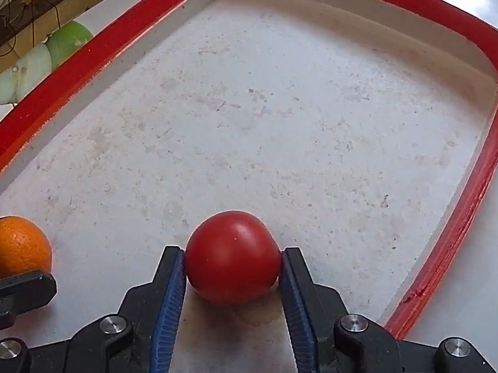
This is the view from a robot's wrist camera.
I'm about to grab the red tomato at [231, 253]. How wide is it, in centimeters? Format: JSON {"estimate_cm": 3.1}
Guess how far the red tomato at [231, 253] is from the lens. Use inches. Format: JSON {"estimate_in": 4.2}
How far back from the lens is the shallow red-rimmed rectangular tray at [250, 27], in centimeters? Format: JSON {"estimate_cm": 20.8}
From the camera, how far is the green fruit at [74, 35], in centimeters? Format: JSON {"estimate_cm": 23.4}
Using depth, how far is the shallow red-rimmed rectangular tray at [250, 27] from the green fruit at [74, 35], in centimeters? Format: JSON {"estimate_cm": 13.1}
